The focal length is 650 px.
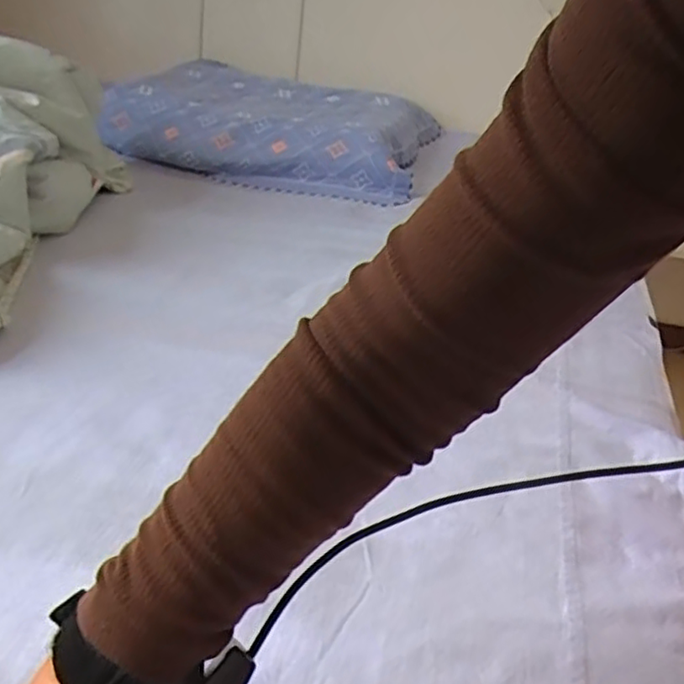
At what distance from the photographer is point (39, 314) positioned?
0.78 metres

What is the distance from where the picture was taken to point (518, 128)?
23.9 centimetres

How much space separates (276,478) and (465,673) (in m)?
0.23

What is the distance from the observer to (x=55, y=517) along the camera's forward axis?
1.653 ft

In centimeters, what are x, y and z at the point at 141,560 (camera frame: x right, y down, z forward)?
(-9.3, 10.1, 30.2)

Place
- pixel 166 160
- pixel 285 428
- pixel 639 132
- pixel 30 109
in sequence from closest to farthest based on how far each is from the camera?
1. pixel 639 132
2. pixel 285 428
3. pixel 30 109
4. pixel 166 160

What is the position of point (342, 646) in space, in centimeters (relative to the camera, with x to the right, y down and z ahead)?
(0.0, 20.3, 43.6)

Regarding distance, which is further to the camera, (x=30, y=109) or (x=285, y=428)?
(x=30, y=109)

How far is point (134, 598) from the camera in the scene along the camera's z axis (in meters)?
0.29

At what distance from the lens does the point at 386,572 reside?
1.618ft

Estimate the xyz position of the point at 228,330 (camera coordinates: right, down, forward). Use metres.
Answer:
(-0.140, -0.014, 0.812)

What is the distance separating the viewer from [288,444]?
29.4 cm

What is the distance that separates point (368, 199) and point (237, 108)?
1.277 ft

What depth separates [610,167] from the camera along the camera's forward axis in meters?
0.22

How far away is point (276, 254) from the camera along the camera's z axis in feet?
3.40

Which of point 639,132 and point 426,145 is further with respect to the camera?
point 426,145

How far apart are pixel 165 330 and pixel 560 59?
63.1 cm

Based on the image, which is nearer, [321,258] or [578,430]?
[578,430]

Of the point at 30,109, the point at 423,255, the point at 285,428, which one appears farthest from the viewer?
the point at 30,109

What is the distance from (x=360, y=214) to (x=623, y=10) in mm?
1033

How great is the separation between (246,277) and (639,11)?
0.78m

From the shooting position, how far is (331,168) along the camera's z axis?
4.230 ft

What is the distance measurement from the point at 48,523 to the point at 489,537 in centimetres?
34.5
